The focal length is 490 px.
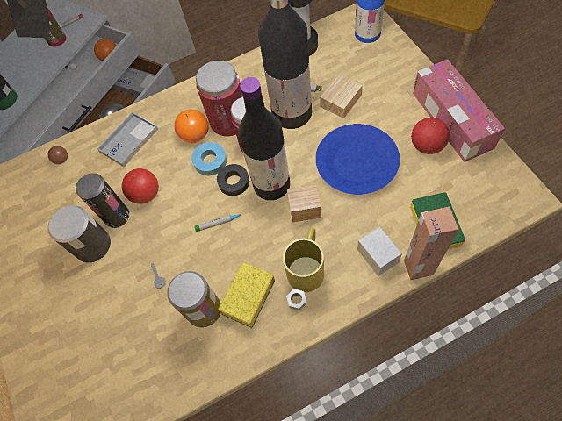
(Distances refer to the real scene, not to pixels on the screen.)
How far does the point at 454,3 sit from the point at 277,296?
4.631ft

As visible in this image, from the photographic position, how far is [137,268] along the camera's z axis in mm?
950

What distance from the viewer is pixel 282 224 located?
3.160 ft

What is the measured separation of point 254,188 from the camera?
98.3 cm

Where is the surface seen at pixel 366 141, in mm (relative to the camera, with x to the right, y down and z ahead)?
(178, -143, 1024)

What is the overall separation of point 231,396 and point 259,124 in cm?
119.1

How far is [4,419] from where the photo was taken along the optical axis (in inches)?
32.14

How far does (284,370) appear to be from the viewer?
5.612ft

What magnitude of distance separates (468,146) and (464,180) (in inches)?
2.70

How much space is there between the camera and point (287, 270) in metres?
0.83

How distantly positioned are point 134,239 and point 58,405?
32.2 centimetres

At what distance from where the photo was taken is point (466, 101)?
0.97 meters

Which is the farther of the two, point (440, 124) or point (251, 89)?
point (440, 124)

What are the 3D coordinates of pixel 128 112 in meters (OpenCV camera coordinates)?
(-0.347, -0.223, 1.125)

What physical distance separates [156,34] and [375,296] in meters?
1.80

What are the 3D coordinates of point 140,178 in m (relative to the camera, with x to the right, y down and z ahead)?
(-0.275, -0.063, 0.964)

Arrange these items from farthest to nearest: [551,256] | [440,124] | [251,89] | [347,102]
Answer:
[551,256] → [347,102] → [440,124] → [251,89]

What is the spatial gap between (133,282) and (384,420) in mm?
1065

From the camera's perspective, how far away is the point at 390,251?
2.856 feet

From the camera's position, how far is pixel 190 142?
1044 mm

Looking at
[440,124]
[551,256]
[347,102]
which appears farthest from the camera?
[551,256]

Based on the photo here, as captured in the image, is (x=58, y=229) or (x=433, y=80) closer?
(x=58, y=229)

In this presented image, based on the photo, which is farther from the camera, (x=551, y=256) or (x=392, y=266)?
(x=551, y=256)
